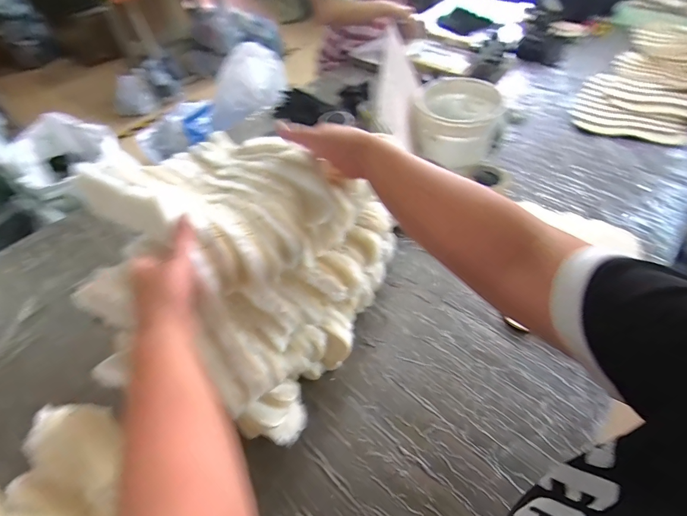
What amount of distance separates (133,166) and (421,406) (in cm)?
130.7

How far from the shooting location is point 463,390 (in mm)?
605

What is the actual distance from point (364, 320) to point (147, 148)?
1.624 m

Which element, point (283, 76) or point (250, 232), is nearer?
point (250, 232)

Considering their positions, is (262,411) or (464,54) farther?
(464,54)

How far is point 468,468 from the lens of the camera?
528mm

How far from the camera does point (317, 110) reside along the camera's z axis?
3.689ft

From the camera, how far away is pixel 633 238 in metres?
0.794

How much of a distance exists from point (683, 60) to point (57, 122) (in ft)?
7.046

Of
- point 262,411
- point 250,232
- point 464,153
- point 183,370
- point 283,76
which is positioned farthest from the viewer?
point 283,76

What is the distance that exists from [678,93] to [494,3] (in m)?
0.814

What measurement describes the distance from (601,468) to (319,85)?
1.263 metres

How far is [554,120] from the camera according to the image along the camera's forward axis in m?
1.091

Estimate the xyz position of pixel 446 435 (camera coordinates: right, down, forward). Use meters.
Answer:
(0.168, 0.291, 0.561)

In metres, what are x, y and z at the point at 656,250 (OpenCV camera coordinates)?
(0.706, -0.017, 0.771)

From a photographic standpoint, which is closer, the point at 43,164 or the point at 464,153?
the point at 464,153

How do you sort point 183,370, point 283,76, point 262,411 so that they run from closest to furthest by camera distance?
point 183,370 → point 262,411 → point 283,76

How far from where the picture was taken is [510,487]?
50.7 centimetres

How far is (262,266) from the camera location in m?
0.385

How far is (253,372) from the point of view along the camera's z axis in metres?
0.431

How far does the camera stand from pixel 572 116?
3.520ft

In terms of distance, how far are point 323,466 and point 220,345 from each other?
0.917ft

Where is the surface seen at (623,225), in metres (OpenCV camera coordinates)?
(0.664, -0.077, 0.813)
